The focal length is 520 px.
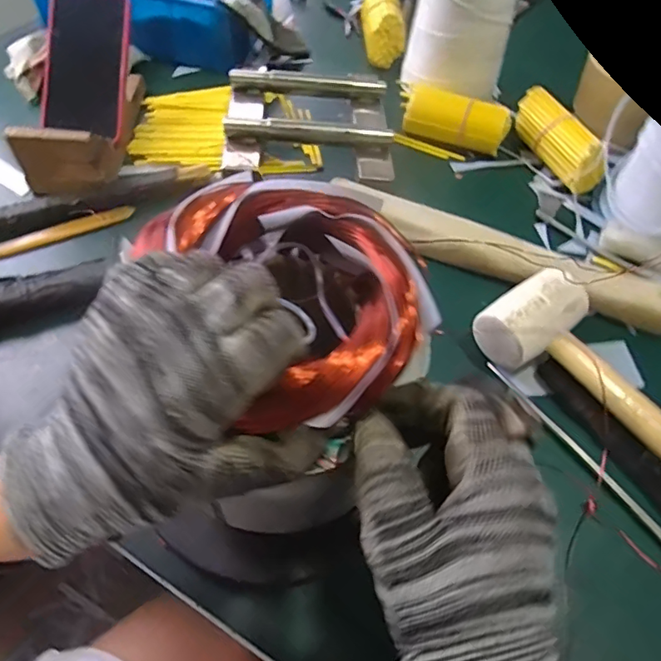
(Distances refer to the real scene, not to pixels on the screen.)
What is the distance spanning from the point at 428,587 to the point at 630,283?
0.385 metres

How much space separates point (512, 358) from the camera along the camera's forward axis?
1.347 feet

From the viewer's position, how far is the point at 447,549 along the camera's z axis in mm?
179

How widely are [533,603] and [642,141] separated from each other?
50.8cm

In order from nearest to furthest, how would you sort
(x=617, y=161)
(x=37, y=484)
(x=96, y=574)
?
(x=37, y=484) → (x=617, y=161) → (x=96, y=574)

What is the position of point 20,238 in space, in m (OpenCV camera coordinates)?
(-0.285, -0.085, 0.480)

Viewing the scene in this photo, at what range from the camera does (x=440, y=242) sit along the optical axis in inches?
19.13

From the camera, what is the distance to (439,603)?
17.3 centimetres

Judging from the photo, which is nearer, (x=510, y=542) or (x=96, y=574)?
(x=510, y=542)

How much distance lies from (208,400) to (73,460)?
6.0 cm

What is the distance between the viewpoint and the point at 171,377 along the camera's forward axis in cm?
18.0

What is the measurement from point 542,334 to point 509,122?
28.8 centimetres

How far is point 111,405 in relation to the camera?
18.9 cm

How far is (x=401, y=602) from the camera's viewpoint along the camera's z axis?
177 millimetres

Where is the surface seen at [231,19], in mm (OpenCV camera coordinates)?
(-121, -380, 637)

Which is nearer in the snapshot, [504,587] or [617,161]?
[504,587]

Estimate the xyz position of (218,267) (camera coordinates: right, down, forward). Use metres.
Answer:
(-0.043, -0.024, 0.198)

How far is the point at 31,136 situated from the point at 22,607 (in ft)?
2.895

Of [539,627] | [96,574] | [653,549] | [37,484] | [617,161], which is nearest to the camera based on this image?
[539,627]

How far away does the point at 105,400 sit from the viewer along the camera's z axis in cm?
19.0

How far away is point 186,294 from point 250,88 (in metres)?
0.484

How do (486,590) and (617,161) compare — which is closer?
(486,590)

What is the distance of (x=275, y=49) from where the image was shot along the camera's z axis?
26.91 inches
